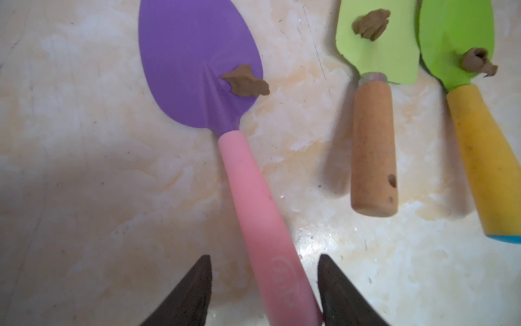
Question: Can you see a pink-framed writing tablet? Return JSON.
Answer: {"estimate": false}

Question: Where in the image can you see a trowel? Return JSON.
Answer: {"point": [234, 147]}

